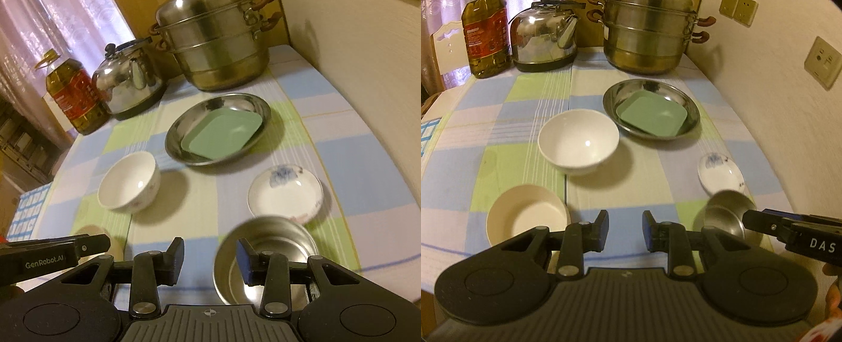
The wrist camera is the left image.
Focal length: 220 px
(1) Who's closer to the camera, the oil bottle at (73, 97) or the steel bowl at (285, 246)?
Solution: The steel bowl is nearer the lens.
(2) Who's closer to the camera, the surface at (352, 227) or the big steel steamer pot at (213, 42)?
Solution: The surface at (352, 227) is nearer the lens.
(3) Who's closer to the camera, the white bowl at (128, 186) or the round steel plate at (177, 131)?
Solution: The white bowl is nearer the lens.
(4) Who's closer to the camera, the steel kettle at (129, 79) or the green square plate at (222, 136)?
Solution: The green square plate is nearer the lens.
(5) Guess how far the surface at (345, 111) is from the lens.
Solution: It's roughly 0.381 metres from the lens.
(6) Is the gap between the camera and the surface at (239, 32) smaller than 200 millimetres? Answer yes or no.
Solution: No.
